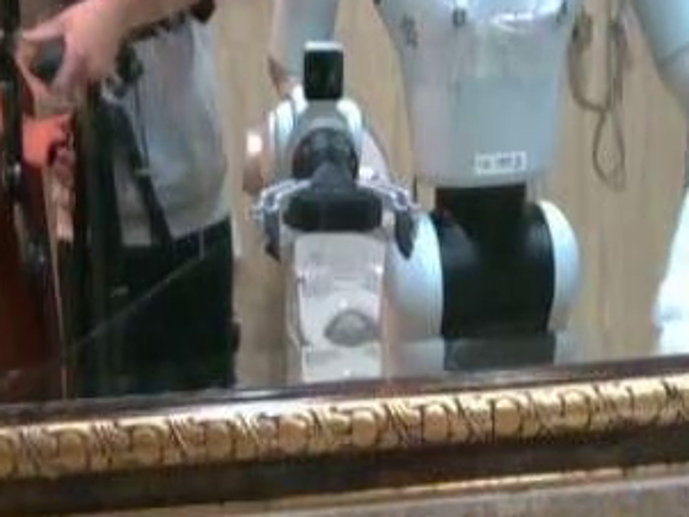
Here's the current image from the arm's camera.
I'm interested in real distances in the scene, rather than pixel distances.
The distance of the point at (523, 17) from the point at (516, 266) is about 6.3 inches.
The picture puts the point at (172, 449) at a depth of 10.7 inches.
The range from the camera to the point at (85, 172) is 37.4 inches.
